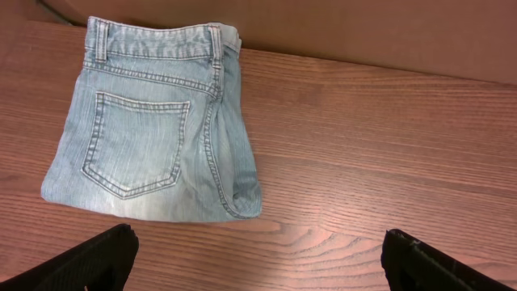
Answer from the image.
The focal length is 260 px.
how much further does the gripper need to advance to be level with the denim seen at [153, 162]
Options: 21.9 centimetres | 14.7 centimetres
21.9 centimetres
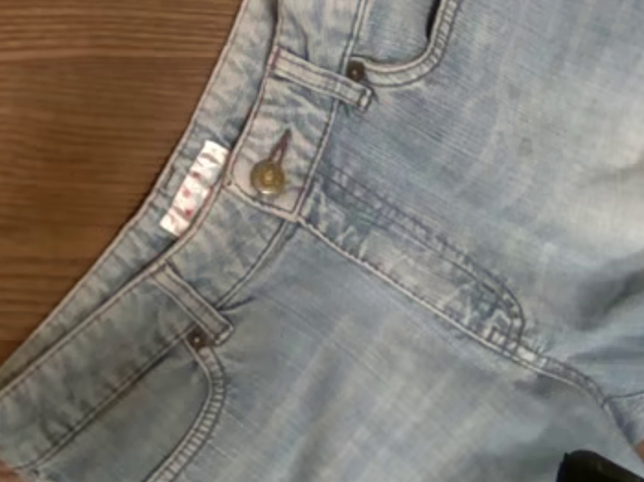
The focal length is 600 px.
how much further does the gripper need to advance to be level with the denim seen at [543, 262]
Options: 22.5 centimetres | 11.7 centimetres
22.5 centimetres
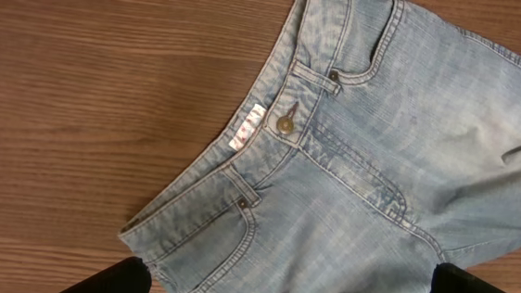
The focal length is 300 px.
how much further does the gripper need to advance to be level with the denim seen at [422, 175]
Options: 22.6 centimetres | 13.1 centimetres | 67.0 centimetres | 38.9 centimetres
22.6 centimetres
